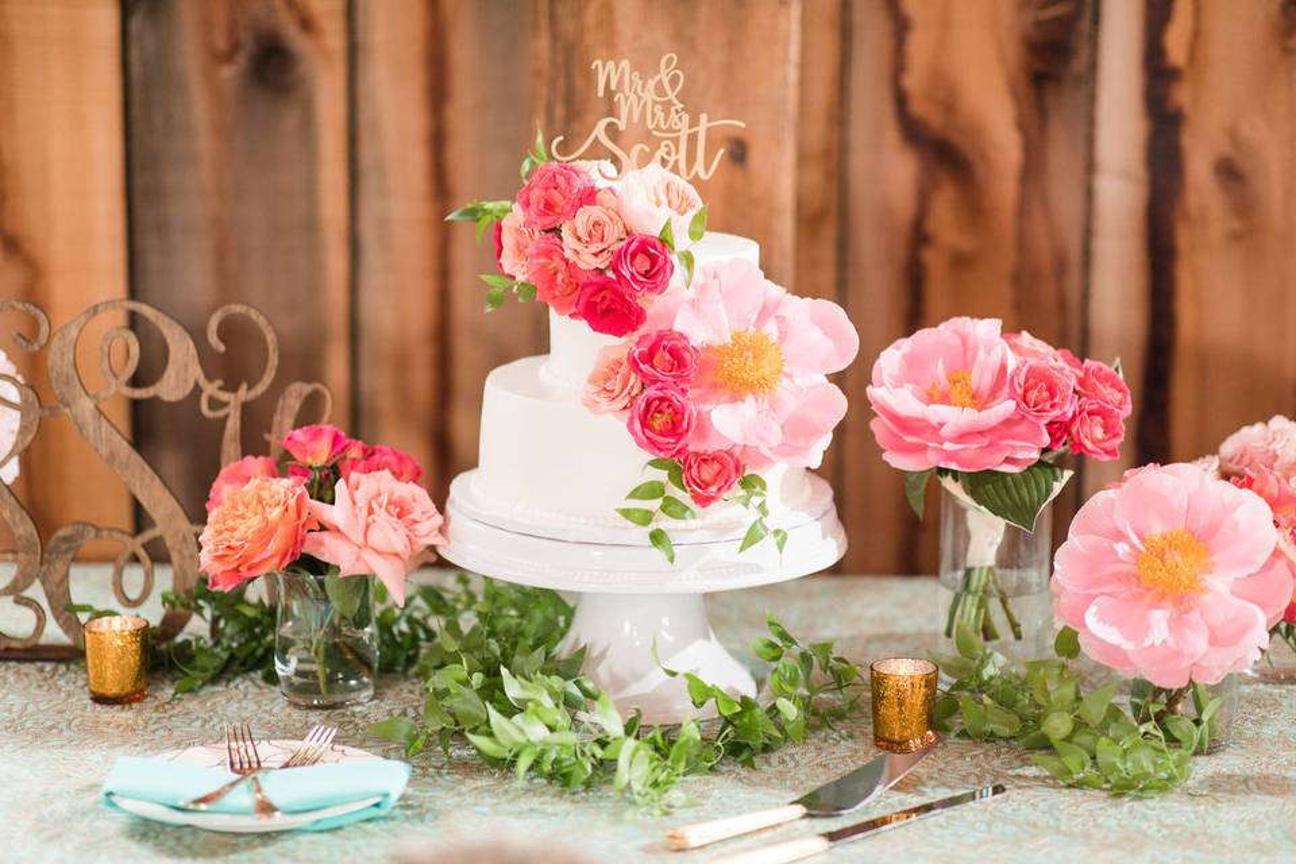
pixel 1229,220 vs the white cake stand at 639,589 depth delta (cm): 47
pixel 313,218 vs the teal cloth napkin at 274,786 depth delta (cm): 62
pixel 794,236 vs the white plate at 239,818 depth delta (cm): 64
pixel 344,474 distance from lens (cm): 203
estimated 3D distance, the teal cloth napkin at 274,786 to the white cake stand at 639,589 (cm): 33
